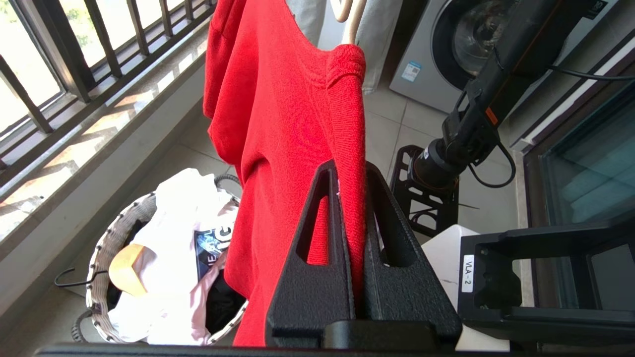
Pixel column 405, row 138 is at a depth of 1.53 m.
From where the picture was taken, pixel column 402, row 68 is about 1.54 m away.
Of pixel column 531, row 115 and pixel column 63, row 190, the one sitting further away is pixel column 531, row 115.
